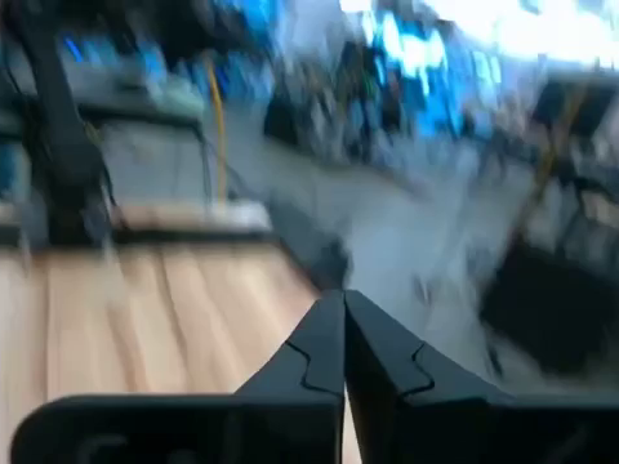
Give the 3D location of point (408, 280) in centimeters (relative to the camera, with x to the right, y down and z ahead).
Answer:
(64.3, 31.6, 271.9)

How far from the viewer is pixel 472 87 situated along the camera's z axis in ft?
14.99

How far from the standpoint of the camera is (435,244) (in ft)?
11.24

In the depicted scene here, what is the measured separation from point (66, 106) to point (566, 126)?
9.927ft

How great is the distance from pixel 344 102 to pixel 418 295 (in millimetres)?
2876

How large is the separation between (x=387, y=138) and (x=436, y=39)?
45.36 inches

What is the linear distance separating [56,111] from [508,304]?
7.875ft

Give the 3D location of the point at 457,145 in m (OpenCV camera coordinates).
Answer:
(1.699, -0.999, 4.793)

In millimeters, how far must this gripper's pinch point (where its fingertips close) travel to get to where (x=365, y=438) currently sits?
36

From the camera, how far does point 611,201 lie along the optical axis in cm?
249.6

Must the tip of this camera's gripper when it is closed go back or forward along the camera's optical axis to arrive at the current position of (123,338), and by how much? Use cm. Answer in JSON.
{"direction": "forward", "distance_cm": 38.1}

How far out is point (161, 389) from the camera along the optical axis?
0.44 m

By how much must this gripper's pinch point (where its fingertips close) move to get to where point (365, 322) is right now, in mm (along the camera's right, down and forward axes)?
(1, -1, -25)

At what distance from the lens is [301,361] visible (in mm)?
67

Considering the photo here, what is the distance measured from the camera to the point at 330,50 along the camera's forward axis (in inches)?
180.57

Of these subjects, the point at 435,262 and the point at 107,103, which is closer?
the point at 107,103

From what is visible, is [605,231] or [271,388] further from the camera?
[605,231]

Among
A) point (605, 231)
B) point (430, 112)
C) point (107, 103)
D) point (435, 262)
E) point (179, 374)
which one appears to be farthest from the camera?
point (430, 112)

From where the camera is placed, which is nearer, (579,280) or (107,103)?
(107,103)

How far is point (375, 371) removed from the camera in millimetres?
72

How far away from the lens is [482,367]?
2083 mm

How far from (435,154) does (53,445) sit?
5.13 m

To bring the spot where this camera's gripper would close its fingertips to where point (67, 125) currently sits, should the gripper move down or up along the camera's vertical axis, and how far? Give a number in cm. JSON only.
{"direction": "up", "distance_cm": 16.7}

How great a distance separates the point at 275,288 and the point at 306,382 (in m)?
0.62

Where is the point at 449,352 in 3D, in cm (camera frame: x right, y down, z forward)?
(71.5, 61.6, 212.0)

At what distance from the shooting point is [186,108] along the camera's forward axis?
1.02 m

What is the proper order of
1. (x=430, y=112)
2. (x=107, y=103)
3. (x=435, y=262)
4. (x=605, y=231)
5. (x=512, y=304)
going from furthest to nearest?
(x=430, y=112) > (x=435, y=262) > (x=605, y=231) > (x=512, y=304) > (x=107, y=103)
